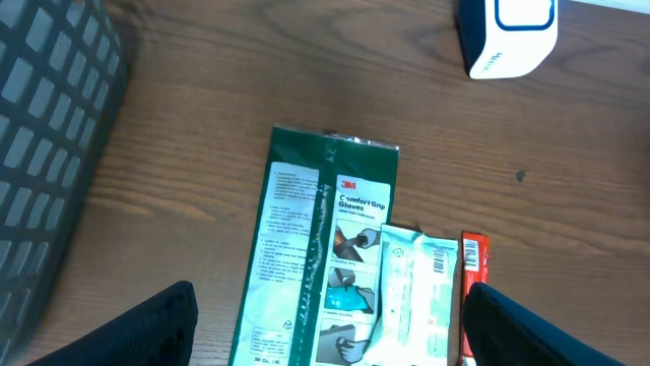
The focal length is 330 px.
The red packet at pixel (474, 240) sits 0.307 m from the gripper's fingertips.
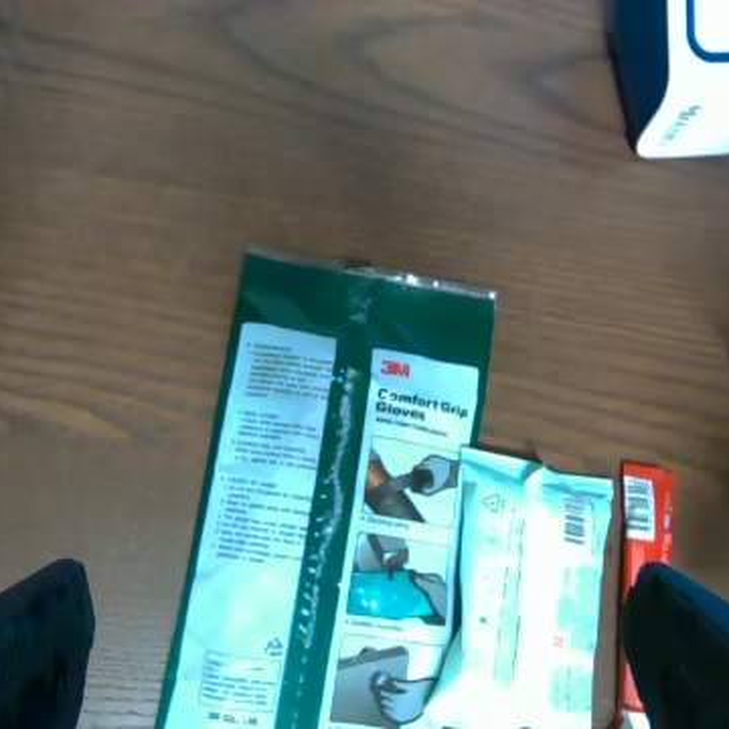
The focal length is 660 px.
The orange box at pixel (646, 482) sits 0.307 m from the gripper's fingertips.
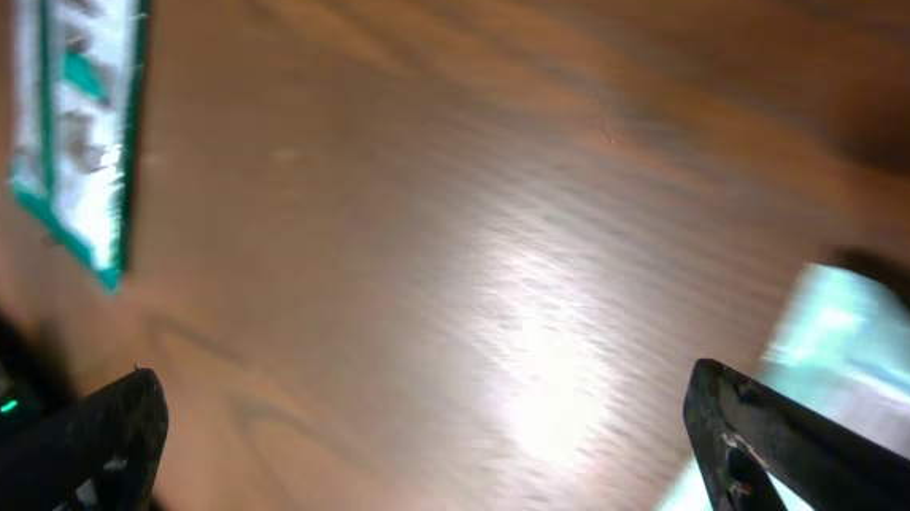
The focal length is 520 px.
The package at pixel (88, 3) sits 0.289 m from the gripper's fingertips.
